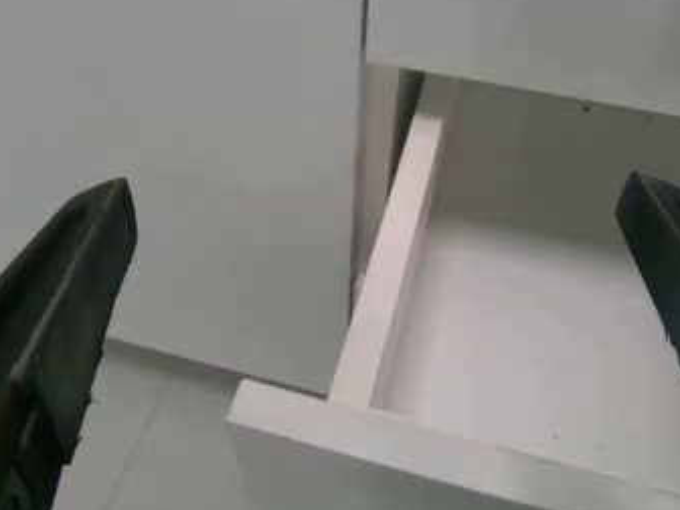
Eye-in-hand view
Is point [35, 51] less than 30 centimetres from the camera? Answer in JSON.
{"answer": false}
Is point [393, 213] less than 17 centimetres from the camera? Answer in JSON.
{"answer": false}
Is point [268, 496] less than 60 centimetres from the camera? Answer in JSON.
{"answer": true}
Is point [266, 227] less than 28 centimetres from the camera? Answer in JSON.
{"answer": false}
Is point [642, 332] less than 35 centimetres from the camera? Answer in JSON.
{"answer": false}
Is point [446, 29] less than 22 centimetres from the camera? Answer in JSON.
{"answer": false}
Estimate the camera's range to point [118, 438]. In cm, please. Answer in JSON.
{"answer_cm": 78.1}
